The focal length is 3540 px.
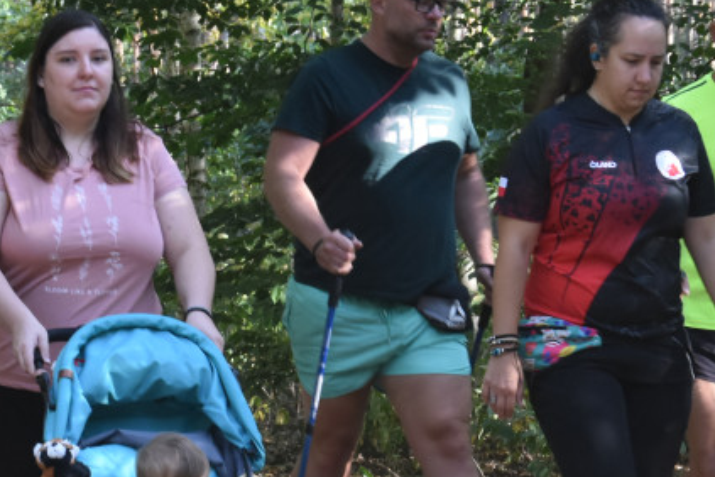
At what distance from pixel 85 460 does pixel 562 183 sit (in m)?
2.05

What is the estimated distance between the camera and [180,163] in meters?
24.6

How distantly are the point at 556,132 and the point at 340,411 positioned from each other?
2.44m

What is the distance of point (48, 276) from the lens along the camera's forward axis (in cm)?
1007

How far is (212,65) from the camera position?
2091 cm

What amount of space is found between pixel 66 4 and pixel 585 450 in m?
9.91

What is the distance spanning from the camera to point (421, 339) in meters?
12.5

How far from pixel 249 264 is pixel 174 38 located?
4.45 ft

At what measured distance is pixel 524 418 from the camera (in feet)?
63.8

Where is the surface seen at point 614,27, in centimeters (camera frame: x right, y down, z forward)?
(77, -63, 1067)

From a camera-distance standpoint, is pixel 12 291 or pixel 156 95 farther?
pixel 156 95

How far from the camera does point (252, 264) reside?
19611 mm

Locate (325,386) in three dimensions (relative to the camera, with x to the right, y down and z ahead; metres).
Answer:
(-0.11, 0.53, 12.63)

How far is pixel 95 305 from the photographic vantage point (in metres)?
10.1

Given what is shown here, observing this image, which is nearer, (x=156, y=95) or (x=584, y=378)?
(x=584, y=378)

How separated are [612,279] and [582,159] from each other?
376 millimetres

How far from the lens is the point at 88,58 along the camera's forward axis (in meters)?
9.95

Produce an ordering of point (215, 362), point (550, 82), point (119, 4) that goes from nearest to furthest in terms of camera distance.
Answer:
1. point (215, 362)
2. point (550, 82)
3. point (119, 4)

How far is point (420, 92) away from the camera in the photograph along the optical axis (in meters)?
12.5

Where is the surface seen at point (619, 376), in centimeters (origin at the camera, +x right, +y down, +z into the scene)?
(79, 42, 1066)

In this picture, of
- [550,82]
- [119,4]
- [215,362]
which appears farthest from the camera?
[119,4]

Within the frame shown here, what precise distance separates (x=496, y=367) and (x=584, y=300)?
1.14 feet
